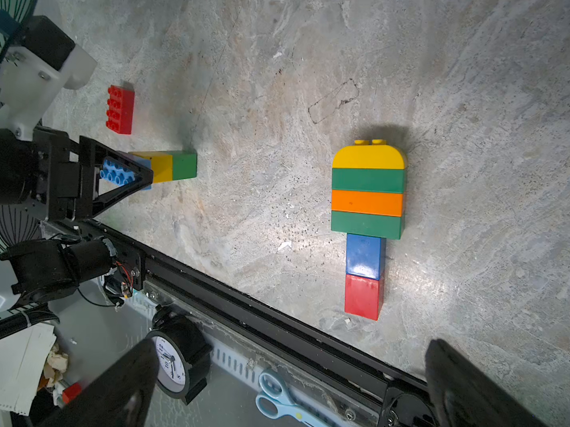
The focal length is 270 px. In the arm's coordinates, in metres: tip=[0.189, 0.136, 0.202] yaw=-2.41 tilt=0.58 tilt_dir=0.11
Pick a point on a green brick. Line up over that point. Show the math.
Green brick: at (367, 224)
Spot straight below the gripper: (377, 239)
Gap right in the image ≈ -0.009 m
Gap up in the image ≈ 0.011 m
Image right, in the arm's axes = (cos(yaw), sin(yaw)) = (cos(-2.41), sin(-2.41)) = (-0.744, -0.668)
Image up, in the arm's axes = (-sin(yaw), cos(yaw)) = (0.668, -0.744)
Move = gap right × image right + gap up × image up = -0.009 × (-0.744, -0.668) + 0.011 × (0.668, -0.744) = (0.014, -0.002) m
Target = tip + move = (0.189, 0.136) + (0.014, -0.002) = (0.203, 0.134) m
Length of the move = √(0.014² + (-0.002)²) = 0.014 m
Lined up before moving (within 0.02 m)? 0.014 < 0.02, so yes
